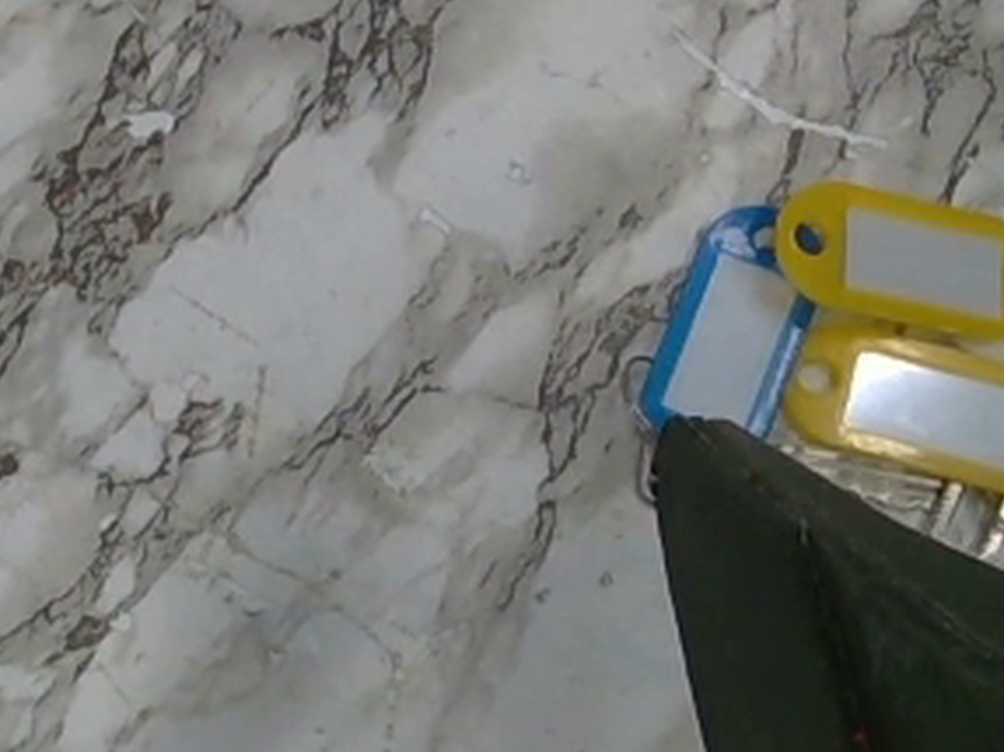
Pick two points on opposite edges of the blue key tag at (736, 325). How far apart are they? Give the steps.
Physical span ≈ 2.1 cm
Endpoints: (679, 305), (798, 347)
Apparent span = √((798 - 679)² + (347 - 305)²) = 126 px
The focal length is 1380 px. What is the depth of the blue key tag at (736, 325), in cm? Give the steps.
Distance = focal length × physical span / apparent span = 1380 × 2.1 / 126 = 23.0 cm
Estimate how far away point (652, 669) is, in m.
0.227
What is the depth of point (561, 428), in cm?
23.8
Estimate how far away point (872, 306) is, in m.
0.228
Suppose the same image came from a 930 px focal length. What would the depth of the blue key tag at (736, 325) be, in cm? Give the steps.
Distance = focal length × physical span / apparent span = 930 × 2.1 / 126 = 15.5 cm
